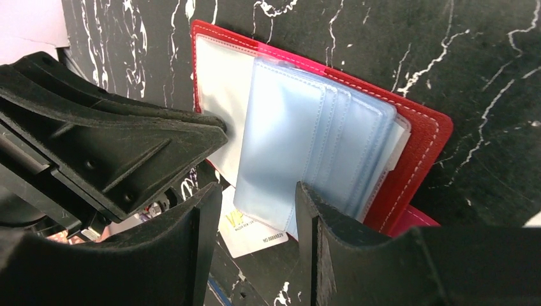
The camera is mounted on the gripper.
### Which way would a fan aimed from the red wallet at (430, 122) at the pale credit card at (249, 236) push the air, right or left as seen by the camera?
left

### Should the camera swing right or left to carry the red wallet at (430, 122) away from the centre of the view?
left

